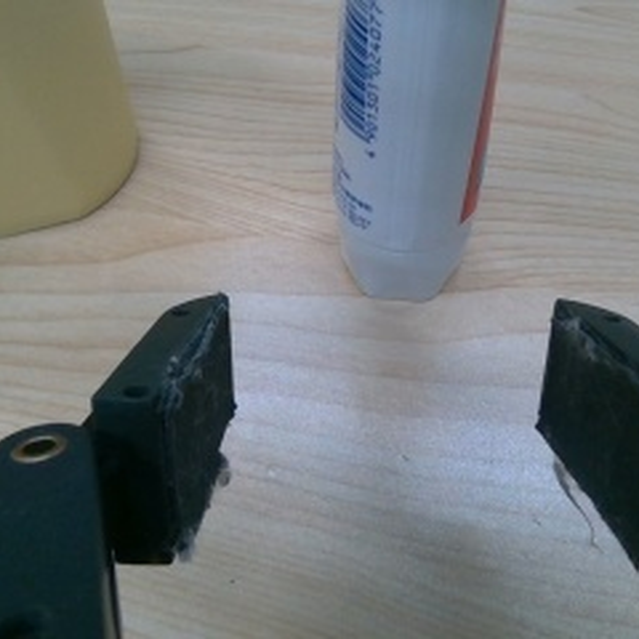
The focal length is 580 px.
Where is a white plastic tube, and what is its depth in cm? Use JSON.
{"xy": [419, 46], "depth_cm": 10.6}
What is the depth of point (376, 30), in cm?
10.6
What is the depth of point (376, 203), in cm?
13.6
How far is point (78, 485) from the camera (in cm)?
6.1
